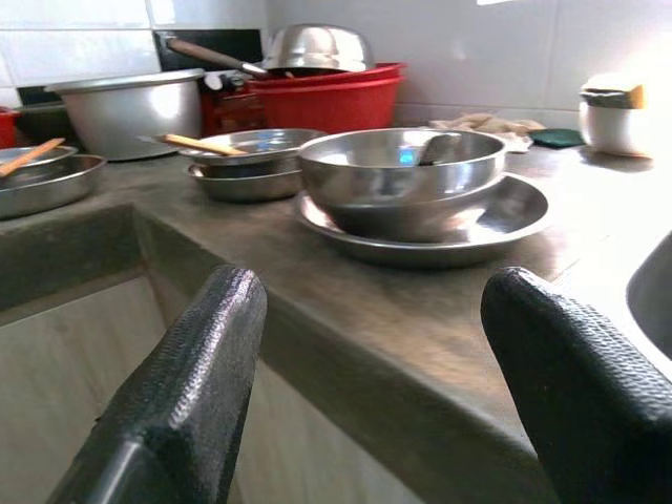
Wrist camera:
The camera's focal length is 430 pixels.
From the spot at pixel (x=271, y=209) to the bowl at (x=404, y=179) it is 18.2 cm.
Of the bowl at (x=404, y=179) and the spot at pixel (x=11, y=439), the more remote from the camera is the spot at pixel (x=11, y=439).
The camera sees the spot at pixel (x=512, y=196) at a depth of 33.2 cm.
